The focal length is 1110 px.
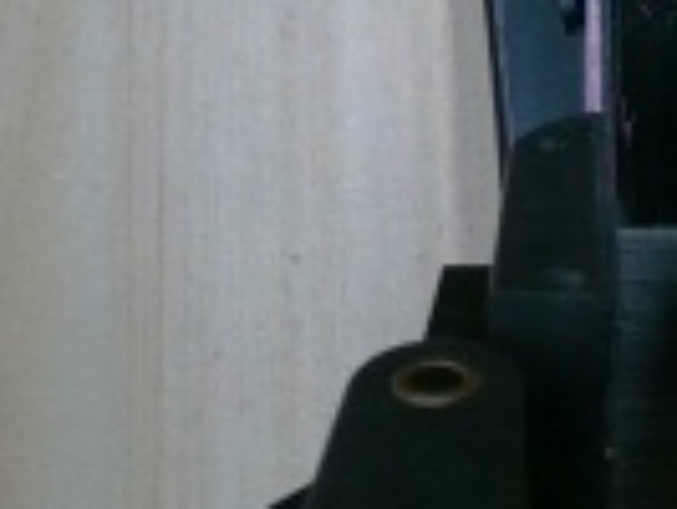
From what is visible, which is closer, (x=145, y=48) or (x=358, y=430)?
(x=358, y=430)

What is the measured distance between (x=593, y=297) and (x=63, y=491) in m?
0.116

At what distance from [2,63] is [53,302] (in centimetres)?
3.9

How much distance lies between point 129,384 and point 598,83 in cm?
8.8

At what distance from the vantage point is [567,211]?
0.281 ft

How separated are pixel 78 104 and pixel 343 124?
0.042 m

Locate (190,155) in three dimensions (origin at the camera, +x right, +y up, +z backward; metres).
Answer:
(-0.021, 0.015, -0.174)

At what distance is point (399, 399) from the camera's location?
72 millimetres

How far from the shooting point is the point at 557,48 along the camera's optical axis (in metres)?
0.143

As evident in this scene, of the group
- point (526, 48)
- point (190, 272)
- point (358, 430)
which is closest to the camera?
point (358, 430)

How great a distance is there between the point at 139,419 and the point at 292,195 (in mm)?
39

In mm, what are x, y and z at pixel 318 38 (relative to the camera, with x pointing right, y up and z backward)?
(-3, 33, -171)

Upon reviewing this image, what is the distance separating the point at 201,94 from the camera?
175 mm

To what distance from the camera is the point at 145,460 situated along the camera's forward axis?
0.558 feet

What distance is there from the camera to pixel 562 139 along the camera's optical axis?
3.80 inches

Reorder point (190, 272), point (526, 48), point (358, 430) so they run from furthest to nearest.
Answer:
1. point (190, 272)
2. point (526, 48)
3. point (358, 430)

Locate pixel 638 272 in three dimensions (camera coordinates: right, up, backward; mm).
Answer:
(28, -2, -100)

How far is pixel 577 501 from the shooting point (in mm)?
79

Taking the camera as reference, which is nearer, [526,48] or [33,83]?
[526,48]

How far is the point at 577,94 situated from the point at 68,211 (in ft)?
0.266

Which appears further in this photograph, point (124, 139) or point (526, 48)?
point (124, 139)

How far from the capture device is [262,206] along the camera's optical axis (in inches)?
6.69

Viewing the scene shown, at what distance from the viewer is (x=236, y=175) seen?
0.563 ft
